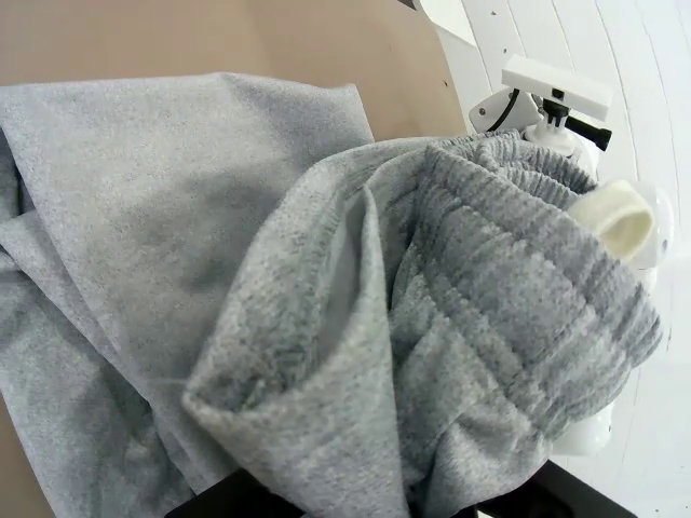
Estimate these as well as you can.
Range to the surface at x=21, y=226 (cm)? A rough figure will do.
It's 12 cm away.
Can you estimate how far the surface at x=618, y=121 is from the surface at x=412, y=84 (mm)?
About 1330 mm.
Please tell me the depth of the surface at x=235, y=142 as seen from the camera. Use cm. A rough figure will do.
It's about 22 cm away.
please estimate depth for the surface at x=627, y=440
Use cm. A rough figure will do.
Looks like 197 cm.
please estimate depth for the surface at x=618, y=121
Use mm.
The surface at x=618, y=121 sits about 1255 mm away.
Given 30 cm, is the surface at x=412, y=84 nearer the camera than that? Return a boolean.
False
